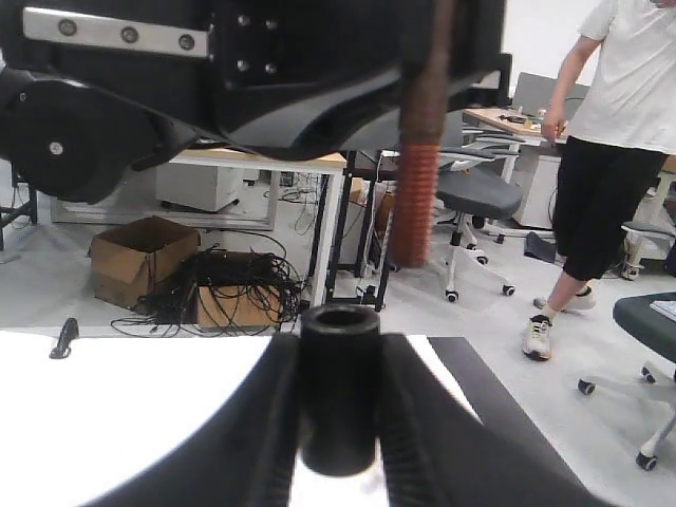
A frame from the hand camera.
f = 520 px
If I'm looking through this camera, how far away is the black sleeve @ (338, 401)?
0.11 m
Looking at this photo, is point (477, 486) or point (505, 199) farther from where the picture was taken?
point (505, 199)
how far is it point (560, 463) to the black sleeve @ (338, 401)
0.63 m
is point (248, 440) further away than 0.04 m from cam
yes
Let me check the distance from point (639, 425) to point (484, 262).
1.28 m
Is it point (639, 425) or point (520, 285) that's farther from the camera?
point (520, 285)
